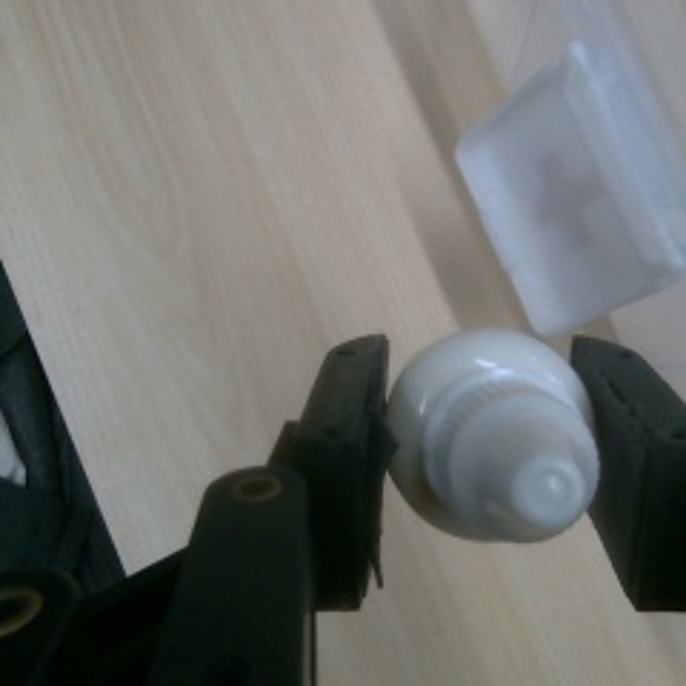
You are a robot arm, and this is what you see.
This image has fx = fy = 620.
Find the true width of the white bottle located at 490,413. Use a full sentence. The physical width of the white bottle located at 490,413 comes out to 2.6 cm.
